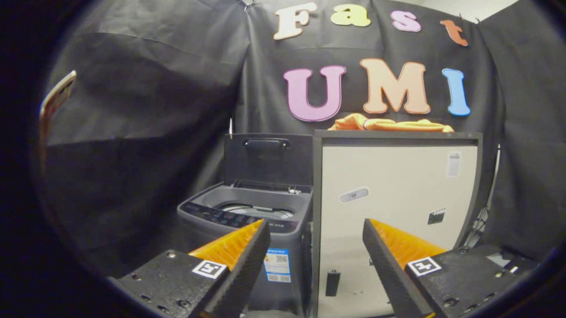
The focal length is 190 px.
**Question:** Need depth of the washing machine located at (285, 240) from the camera. Not visible? Then just say 'absent'.
**Answer:** 0.392 metres

**Question:** Find the orange clothes. Give the pixel, then the depth in m. Not visible? Then just say 'absent'.
**Answer:** (388, 124), 0.286 metres

**Question:** Locate a label and estimate the distance from the camera (m). Not visible? Then just say 'absent'.
**Answer:** (277, 266), 0.401 metres

**Question:** Tell me the distance from the viewpoint to the pale cabinet located at (397, 220). Not visible? Then just say 'absent'.
**Answer:** 0.305 metres

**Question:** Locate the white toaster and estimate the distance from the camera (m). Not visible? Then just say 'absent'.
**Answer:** absent

